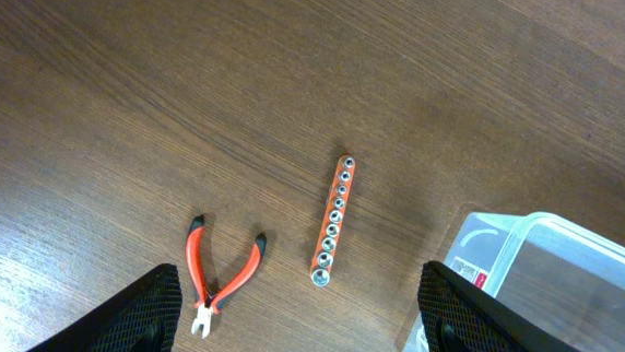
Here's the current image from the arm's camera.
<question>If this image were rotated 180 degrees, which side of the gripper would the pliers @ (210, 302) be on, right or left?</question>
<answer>right</answer>
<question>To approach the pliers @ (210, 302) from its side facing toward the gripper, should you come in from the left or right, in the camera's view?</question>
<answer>right</answer>
